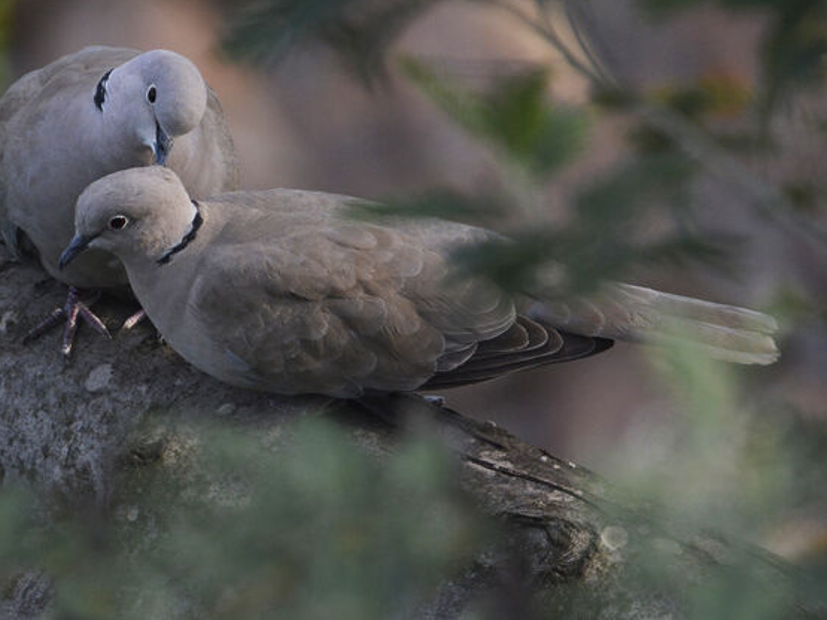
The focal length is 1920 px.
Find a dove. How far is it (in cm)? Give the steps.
Position in the image: (358, 292)
Edge pixels: (66, 251), (775, 358)
Apparent size = √((775 − 66)² + (358 − 251)²) = 717 px
Physical size ≈ 30.0 cm
Distance = focal length × physical size ÷ apparent size = 1920 × 30.0 ÷ 717 = 80.3 cm
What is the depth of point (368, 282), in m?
0.798
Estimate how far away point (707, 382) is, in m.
0.471
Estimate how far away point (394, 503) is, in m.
0.482
